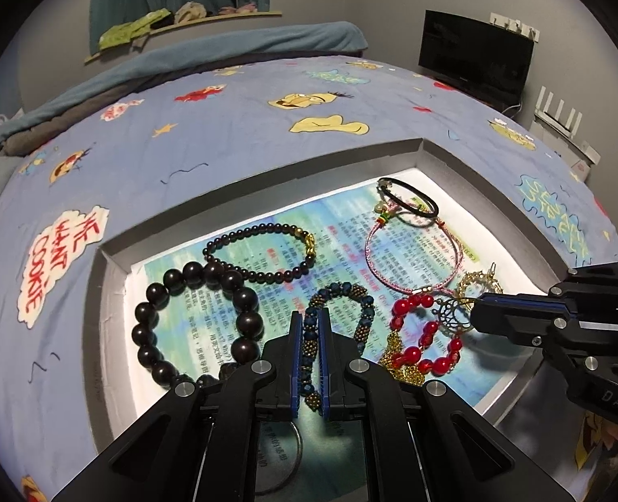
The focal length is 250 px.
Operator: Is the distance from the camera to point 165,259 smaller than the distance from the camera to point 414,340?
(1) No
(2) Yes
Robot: (1) No
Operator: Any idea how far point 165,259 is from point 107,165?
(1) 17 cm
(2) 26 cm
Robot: (2) 26 cm
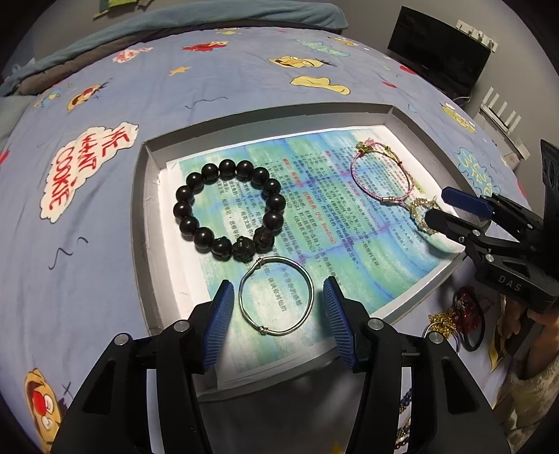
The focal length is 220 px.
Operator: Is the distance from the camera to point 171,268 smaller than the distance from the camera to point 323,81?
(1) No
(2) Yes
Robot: (2) Yes
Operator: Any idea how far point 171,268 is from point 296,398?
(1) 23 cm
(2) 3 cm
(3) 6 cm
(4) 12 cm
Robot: (4) 12 cm
